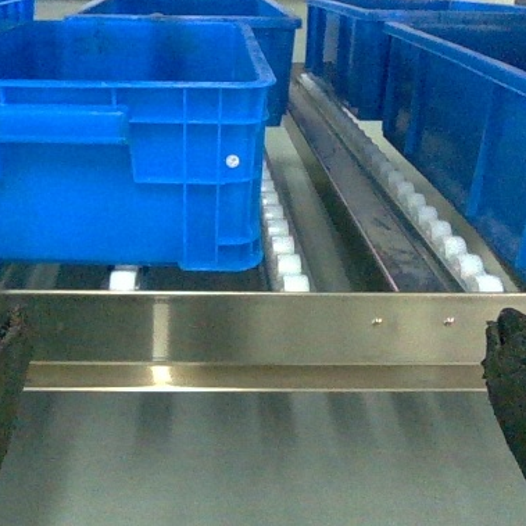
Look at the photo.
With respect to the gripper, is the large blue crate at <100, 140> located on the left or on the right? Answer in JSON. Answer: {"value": "left"}
